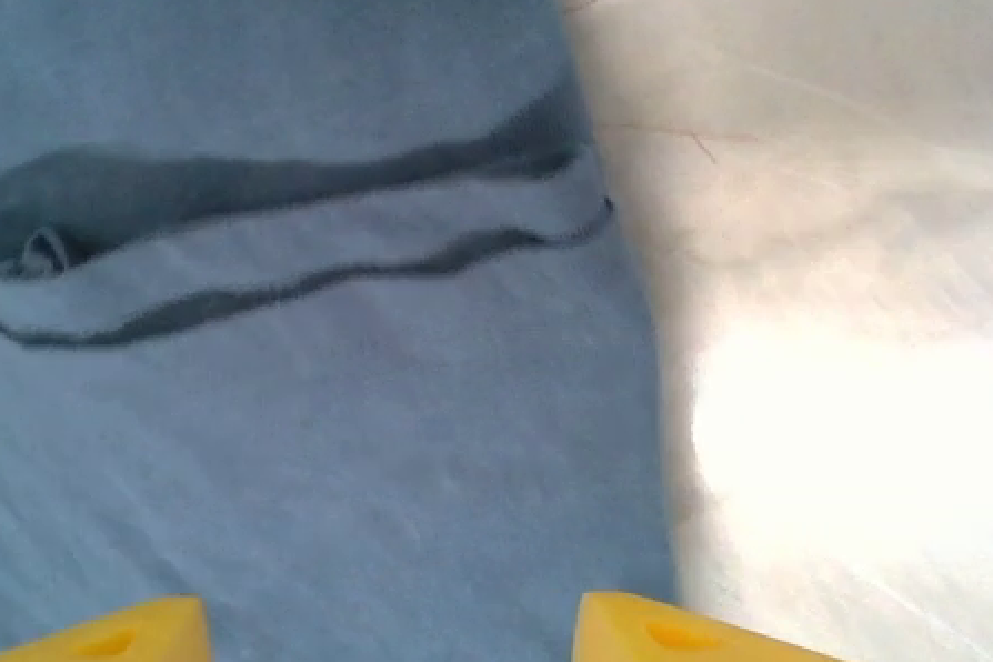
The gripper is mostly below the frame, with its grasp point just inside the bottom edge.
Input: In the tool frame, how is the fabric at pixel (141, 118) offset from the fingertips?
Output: left 1.6 inches; up 1.4 inches; forward 3.1 inches
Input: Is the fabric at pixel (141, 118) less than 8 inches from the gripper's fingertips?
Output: yes
